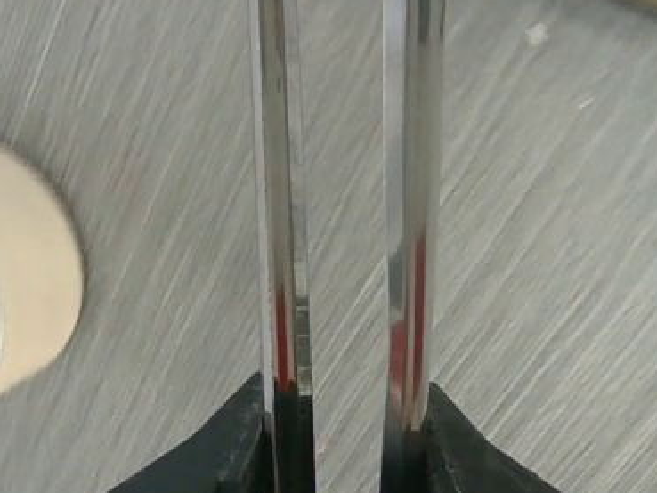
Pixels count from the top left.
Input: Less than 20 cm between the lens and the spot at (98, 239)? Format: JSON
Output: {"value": false}
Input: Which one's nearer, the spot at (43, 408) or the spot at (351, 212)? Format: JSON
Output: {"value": "spot at (351, 212)"}
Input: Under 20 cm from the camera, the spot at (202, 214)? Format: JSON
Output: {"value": false}
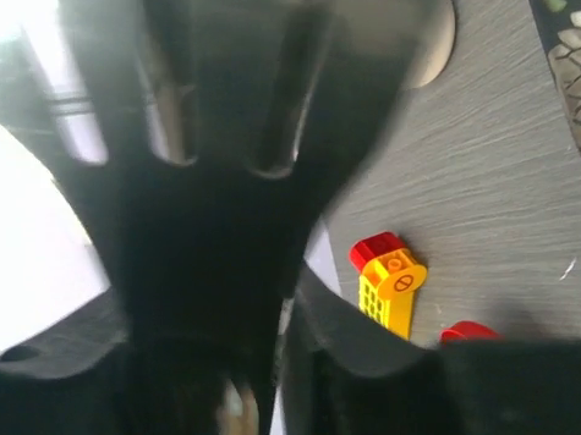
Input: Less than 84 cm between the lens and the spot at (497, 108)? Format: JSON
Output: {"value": true}
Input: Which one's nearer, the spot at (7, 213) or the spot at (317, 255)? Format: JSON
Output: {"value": "spot at (7, 213)"}
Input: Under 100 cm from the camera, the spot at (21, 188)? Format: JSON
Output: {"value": true}
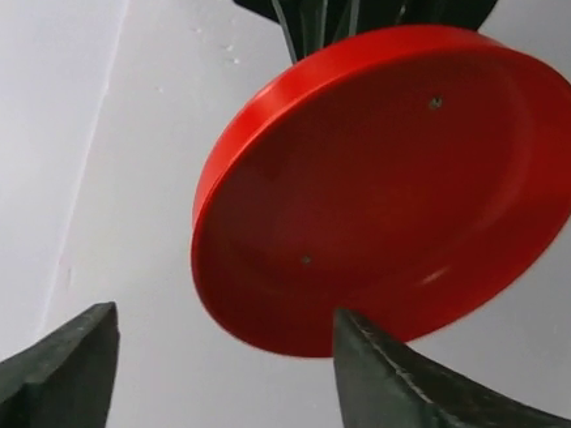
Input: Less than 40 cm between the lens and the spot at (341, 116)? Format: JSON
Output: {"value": true}
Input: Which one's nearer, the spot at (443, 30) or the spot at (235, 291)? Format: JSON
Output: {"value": "spot at (443, 30)"}
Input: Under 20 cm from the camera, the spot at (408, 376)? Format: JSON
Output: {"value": true}
